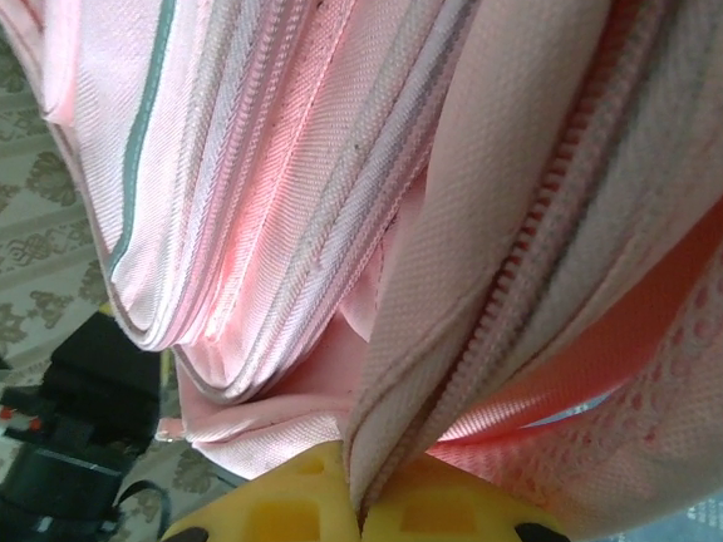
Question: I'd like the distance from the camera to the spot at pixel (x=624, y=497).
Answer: 73 millimeters

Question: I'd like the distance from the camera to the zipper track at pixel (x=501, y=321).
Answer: 64 millimeters

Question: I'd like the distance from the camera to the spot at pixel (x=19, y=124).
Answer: 570 millimeters

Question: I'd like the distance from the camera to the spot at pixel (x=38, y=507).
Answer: 235 millimeters

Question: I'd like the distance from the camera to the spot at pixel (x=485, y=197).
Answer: 61 millimeters

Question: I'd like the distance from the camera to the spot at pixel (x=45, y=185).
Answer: 582 millimeters

